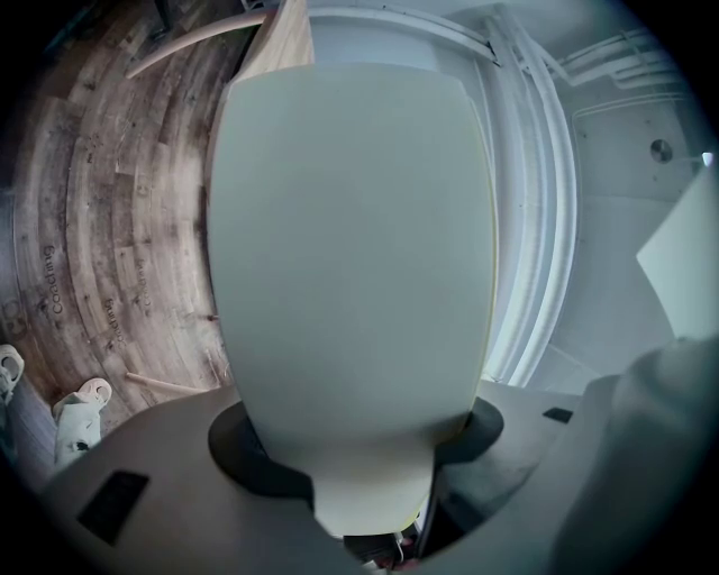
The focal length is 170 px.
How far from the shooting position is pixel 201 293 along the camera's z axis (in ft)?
3.192

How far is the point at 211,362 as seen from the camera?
3.537 feet

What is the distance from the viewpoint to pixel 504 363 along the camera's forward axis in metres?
0.934

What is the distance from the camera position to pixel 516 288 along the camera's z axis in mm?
873

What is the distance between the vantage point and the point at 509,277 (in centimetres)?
97.6
